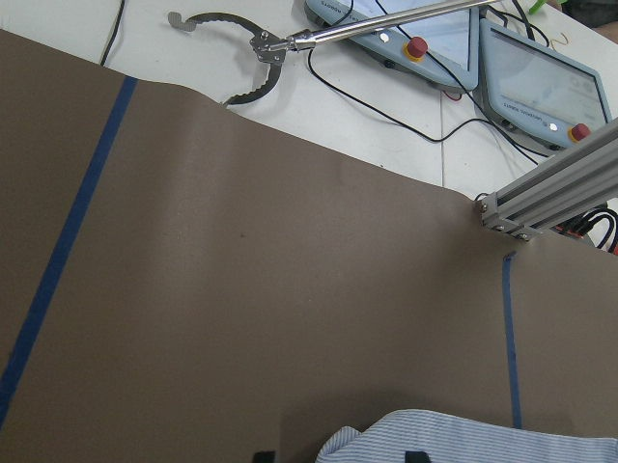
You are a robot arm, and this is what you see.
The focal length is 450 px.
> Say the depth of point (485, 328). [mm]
430 mm
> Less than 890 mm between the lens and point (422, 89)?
yes
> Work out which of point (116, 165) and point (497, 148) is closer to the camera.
point (116, 165)
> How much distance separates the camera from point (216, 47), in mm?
568 mm
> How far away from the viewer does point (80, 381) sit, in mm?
281 mm
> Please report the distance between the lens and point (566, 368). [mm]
454 mm
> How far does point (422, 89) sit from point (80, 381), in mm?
620 mm
